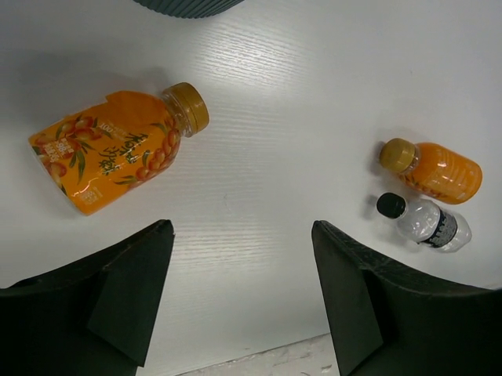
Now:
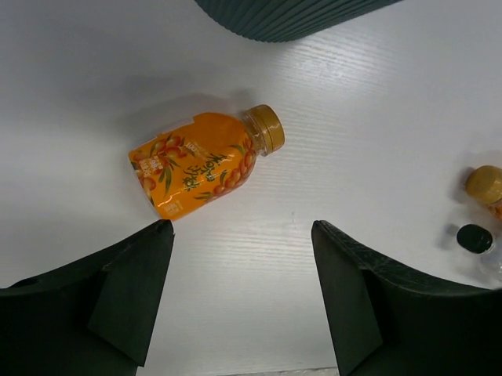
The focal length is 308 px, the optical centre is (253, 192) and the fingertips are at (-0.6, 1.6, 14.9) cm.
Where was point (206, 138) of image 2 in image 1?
[122, 118]
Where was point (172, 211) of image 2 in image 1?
[90, 199]
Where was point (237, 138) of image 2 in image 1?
[157, 116]
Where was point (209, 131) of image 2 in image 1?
[126, 110]
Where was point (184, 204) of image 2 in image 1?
[103, 191]
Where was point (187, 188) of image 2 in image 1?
[106, 172]
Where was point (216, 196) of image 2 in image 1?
[140, 180]
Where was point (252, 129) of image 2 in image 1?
[174, 107]
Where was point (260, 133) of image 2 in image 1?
[182, 112]
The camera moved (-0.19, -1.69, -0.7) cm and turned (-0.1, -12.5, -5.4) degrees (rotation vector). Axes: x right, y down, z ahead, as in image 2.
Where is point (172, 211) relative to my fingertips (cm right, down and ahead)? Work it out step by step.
In image 1: (90, 199)
Lens distortion: small
With the camera's turn undone = (90, 199) rotated by (0.1, 12.5, 5.4) degrees = (168, 187)
Disparity in y = 187 - 211 = -24 px
Pixels from centre = 187 - 192 = -5 px
Depth = (focal length × move down - pixels from centre × move ahead) / disparity = (308 × (-1.69) - (-5) × (-0.7)) / (-24) = (-520.52 - 3.5) / (-24) = -524.02 / (-24) = 21.8 cm
Right of the camera = (x - centre x) × depth / focal length = (172 - 253) × 21.8 / 308 = -5.7 cm
Down from the camera = (y - centre y) × depth / focal length = (211 - 192) × 21.8 / 308 = 1.3 cm
From the fingertips = (right, down, depth) - fingertips = (-5.7, 1.3, 21.8) - (-0.6, 1.6, 14.9) = (-5.1, -0.3, 6.9) cm
Between the fingers? no
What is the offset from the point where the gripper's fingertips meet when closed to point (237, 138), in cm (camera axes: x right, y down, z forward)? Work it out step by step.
In image 1: (157, 116)
Lens distortion: small
With the camera's turn undone = (157, 116) rotated by (0.1, 12.5, 5.4) degrees = (234, 113)
Disparity in y = 113 - 138 = -25 px
Pixels from centre = 113 - 192 = -79 px
Depth = (focal length × move down - pixels from centre × move ahead) / disparity = (308 × (-1.69) - (-79) × (-0.7)) / (-25) = (-520.52 - 55.3) / (-25) = -575.82 / (-25) = 23.0 cm
Right of the camera = (x - centre x) × depth / focal length = (237 - 253) × 23.0 / 308 = -1.2 cm
Down from the camera = (y - centre y) × depth / focal length = (138 - 192) × 23.0 / 308 = -4.0 cm
From the fingertips = (right, down, depth) - fingertips = (-1.2, -4.0, 23.0) - (-0.6, 1.6, 14.9) = (-0.6, -5.6, 8.1) cm
Between the fingers? no
